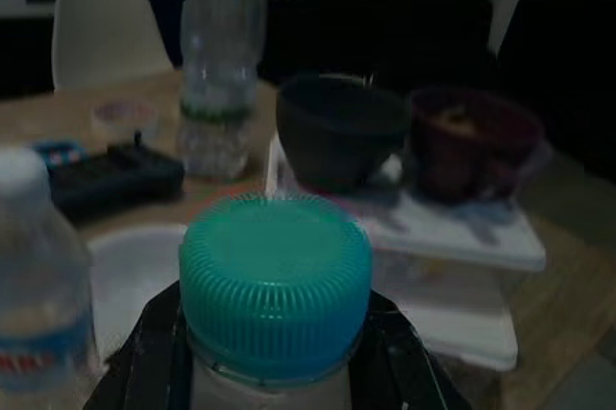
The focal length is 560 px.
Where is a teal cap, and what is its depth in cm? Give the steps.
Position in the image: (275, 279)
Endpoints: (183, 291), (369, 291)
Size in the image = 369 - 183 = 186 px
Actual size ≈ 2.6 cm
Depth = focal length × actual size / size in the image = 560 × 2.6 / 186 = 7.8 cm
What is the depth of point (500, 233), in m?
0.41
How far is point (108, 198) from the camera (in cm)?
52.2
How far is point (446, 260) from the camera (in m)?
0.40
